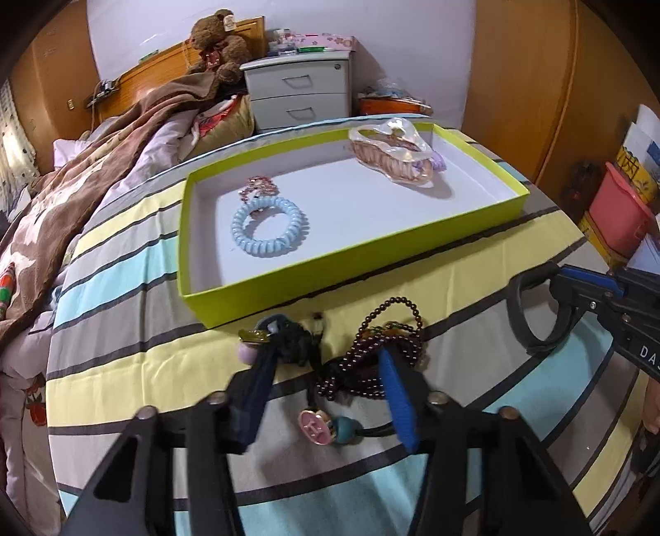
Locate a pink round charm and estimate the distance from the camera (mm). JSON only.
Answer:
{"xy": [315, 426], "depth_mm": 101}

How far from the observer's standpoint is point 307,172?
8.98 inches

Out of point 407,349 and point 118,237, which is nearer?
point 407,349

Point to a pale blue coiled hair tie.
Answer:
(268, 226)

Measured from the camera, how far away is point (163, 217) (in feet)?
0.694

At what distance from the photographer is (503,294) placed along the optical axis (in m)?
0.145

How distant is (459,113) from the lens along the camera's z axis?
1.041m

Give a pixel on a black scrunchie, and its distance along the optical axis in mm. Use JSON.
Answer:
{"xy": [295, 342], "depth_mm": 120}

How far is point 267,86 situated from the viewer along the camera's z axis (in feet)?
2.380

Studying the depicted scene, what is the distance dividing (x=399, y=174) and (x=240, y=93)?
39.53 inches

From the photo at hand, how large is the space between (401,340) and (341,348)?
0.111 ft

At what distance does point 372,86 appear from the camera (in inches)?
38.49

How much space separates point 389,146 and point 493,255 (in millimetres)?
124

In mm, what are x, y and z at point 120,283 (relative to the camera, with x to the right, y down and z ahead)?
(-179, 0, 167)

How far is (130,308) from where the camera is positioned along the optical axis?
5.98 inches

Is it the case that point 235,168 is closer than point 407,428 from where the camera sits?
No

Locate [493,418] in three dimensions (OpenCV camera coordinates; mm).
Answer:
(57, 46, 63)

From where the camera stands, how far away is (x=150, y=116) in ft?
1.999

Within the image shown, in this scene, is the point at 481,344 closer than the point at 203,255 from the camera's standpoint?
Yes

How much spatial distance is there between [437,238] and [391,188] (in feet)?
0.259
